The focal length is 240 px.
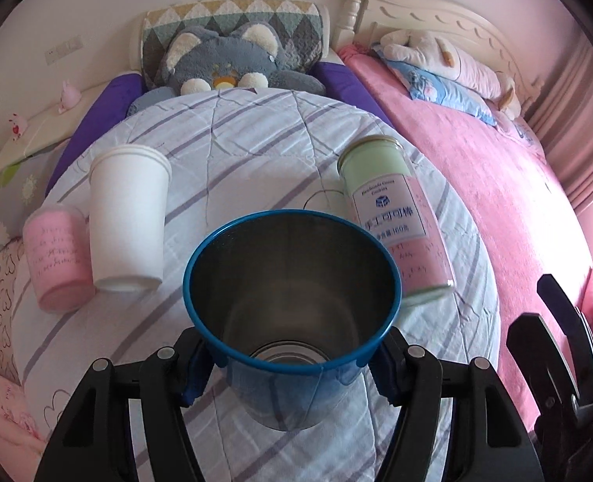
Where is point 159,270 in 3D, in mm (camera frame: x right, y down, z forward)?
(-90, 19, 140)

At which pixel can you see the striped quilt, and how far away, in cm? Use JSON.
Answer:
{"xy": [254, 140], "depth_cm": 23.8}

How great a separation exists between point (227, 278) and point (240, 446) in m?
0.12

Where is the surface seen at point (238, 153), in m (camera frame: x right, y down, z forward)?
(-0.058, -0.089, 0.227)

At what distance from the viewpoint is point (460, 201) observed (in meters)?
0.26

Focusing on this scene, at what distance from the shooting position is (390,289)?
0.08 m

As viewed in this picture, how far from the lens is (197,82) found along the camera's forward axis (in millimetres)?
558

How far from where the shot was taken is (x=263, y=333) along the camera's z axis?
0.400 ft

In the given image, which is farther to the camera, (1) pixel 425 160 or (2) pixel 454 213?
(1) pixel 425 160

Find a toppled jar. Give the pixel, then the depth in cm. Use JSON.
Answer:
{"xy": [392, 216], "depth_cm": 14.6}

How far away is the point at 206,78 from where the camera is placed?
0.57 meters

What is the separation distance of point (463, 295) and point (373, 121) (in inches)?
9.73

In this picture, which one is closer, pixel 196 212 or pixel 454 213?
pixel 196 212

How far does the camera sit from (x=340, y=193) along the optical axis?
0.22 meters

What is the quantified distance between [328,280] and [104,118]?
0.72 metres

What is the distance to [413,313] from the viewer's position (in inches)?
6.97

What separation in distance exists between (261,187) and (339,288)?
135mm

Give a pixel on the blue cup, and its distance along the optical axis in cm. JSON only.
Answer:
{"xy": [291, 298], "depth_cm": 11.6}

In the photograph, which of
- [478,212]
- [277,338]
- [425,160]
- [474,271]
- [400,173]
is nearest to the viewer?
[277,338]

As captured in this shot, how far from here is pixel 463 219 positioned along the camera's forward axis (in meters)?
0.24
